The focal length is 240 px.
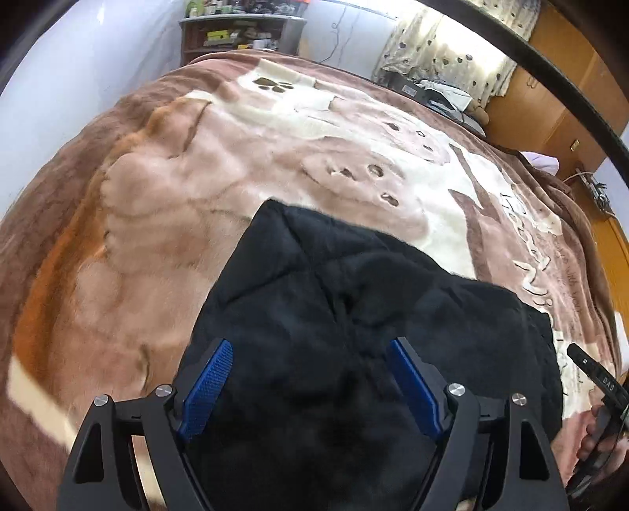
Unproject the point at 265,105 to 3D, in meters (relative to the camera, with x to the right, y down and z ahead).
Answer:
(-0.109, -0.400, 0.463)

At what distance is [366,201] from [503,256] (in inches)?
15.33

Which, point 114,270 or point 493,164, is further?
point 493,164

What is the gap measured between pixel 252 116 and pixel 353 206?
0.305 meters

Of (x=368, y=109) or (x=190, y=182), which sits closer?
(x=190, y=182)

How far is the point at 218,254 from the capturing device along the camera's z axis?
26.9 cm

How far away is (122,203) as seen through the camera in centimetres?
24.3

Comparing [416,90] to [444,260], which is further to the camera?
[416,90]

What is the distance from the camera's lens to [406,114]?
696mm

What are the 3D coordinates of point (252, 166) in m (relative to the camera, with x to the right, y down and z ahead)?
(-0.094, -0.171, 0.347)

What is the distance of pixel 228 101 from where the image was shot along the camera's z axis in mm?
424

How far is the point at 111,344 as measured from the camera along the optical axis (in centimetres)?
19.3

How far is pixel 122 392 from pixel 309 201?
0.351 meters

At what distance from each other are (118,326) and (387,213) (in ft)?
1.387

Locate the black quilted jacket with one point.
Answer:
(354,314)

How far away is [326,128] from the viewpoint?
47.3 cm

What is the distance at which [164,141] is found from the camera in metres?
0.300

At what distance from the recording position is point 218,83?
43.2cm
